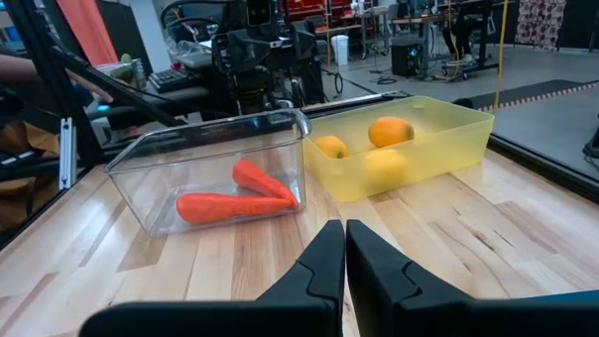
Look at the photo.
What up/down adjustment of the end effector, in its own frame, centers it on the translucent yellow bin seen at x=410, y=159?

down by 70 mm

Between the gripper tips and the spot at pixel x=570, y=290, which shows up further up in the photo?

the gripper tips

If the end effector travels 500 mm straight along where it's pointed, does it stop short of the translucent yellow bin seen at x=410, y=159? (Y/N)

N

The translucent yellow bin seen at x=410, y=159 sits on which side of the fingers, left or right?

right

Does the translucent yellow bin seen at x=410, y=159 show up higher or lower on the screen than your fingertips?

higher

